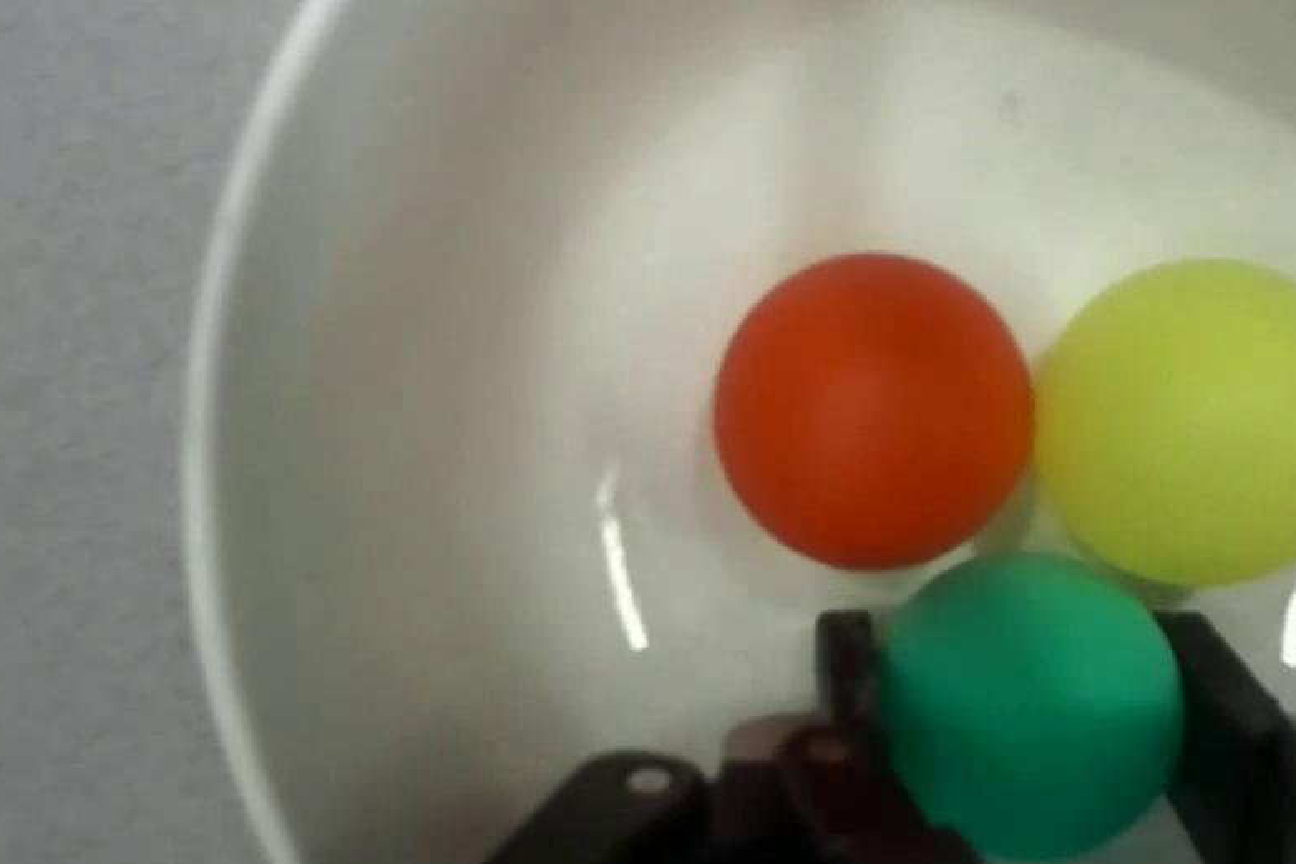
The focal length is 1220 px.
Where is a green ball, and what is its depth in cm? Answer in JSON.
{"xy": [1032, 712], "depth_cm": 14.1}
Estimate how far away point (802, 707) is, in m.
0.181
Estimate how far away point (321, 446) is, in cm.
13.3
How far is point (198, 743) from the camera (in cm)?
20.9
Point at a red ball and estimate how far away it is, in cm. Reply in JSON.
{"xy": [875, 413], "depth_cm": 14.4}
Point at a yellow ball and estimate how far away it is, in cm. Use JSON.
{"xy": [1208, 423], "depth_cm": 13.8}
